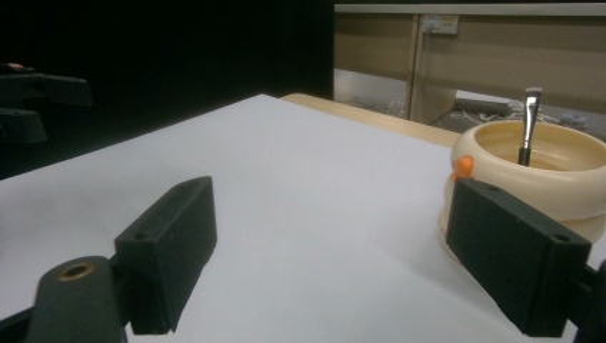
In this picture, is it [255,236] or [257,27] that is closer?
[255,236]

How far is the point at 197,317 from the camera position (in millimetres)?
233

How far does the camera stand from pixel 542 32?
1365mm

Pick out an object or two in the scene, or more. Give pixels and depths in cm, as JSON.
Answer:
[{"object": "pot", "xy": [528, 172], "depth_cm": 19.0}]

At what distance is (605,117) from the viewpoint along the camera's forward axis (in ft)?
5.850

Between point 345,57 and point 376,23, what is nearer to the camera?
point 376,23

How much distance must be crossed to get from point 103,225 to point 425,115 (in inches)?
77.79

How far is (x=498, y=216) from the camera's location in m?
0.060

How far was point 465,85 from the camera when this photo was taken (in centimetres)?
166.9

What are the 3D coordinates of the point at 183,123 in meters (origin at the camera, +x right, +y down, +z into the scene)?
(-0.216, -0.087, 0.563)

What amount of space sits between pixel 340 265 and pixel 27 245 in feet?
1.033

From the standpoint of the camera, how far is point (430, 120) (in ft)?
6.770

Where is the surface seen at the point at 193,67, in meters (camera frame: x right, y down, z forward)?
(-0.350, -0.334, 0.997)

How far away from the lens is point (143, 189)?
38.9 centimetres

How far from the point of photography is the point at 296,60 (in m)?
1.410

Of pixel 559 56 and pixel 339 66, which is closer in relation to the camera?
pixel 559 56

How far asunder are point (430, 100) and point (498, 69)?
465 millimetres

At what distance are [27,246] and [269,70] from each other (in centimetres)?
110.6
